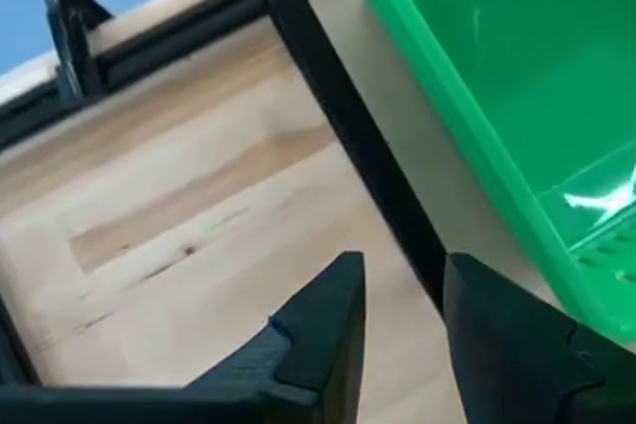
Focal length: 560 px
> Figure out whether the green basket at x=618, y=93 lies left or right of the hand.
Right for the green basket at x=618, y=93.
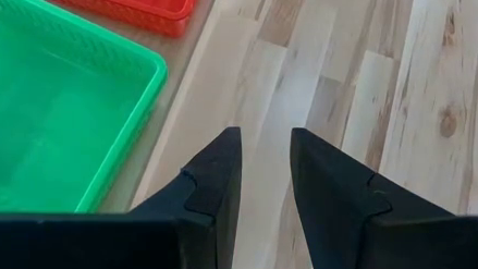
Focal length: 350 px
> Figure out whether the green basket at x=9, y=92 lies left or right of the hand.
Left for the green basket at x=9, y=92.
